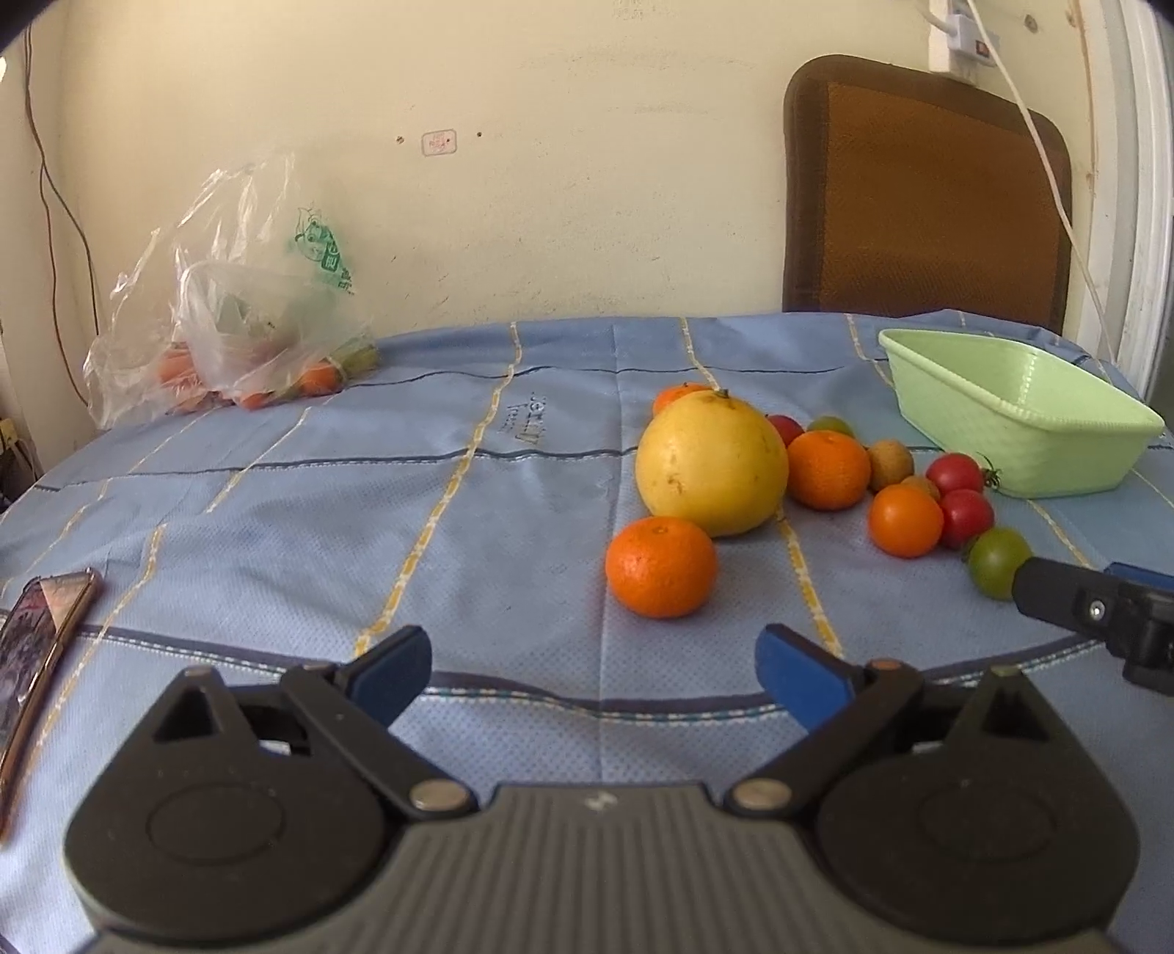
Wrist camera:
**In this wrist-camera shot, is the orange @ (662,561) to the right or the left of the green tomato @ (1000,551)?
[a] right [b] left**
b

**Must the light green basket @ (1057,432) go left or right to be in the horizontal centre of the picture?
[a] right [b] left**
b

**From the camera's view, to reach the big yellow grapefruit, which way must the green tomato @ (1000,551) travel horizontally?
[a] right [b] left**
b

